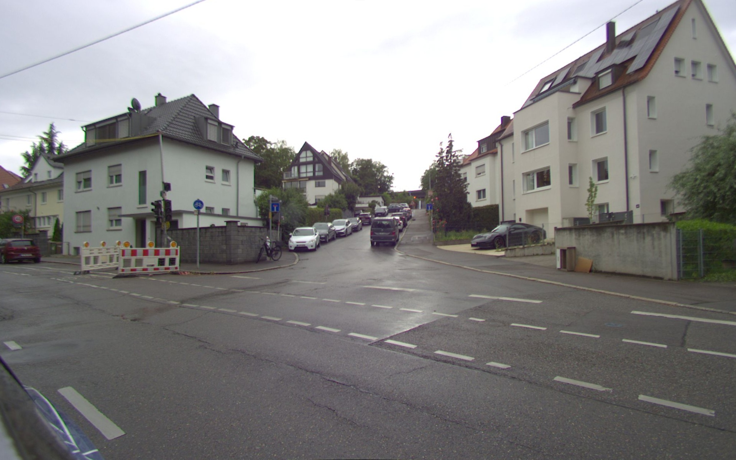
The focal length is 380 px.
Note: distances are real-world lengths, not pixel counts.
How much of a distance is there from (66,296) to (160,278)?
4.15 metres

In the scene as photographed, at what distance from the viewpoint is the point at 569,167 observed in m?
25.5

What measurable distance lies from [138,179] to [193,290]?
1842 cm

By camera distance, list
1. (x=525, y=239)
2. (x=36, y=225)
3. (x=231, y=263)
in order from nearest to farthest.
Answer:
(x=231, y=263) → (x=525, y=239) → (x=36, y=225)

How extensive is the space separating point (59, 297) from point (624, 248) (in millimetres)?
15808

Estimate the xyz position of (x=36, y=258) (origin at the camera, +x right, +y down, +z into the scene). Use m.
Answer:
(-19.54, 1.73, 22.96)

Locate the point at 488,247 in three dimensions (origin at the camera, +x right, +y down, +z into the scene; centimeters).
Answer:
(682, 100, 2073)

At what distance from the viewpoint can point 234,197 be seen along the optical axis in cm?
2942

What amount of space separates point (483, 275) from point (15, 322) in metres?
11.5

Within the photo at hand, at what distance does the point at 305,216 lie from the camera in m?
29.3

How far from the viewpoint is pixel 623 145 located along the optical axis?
22208 mm

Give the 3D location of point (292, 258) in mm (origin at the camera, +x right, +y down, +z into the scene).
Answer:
(-3868, 1629, 21143)

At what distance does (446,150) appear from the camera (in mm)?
32481

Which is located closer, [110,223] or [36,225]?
[110,223]

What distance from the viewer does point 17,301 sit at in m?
9.08

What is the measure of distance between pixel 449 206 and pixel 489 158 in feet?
52.7

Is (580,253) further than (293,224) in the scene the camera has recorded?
No

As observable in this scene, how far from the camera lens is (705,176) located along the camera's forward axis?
40.0 feet

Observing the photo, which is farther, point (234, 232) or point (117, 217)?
point (117, 217)

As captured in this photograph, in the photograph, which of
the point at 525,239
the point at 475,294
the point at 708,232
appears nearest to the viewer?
the point at 475,294

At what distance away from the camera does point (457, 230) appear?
3105 centimetres

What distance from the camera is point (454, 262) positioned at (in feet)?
56.7

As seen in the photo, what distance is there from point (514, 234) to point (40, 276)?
20122mm
